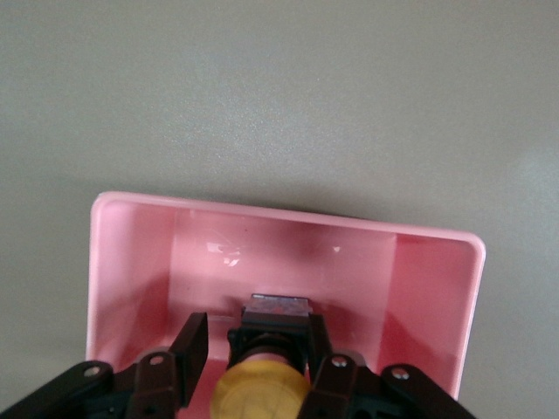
Operator: Estimate the distance that separates the pink box at (428,288) and the yellow button at (259,393).
1. 88 millimetres
2. 149 millimetres
Robot: 1
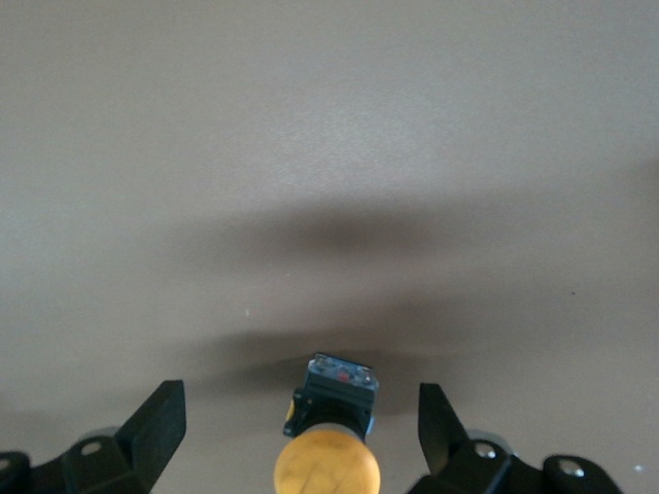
Operator: Estimate the distance that separates pixel (619,89) and the yellow button at (330,437).
1. 206 millimetres
2. 309 millimetres
Robot: 1
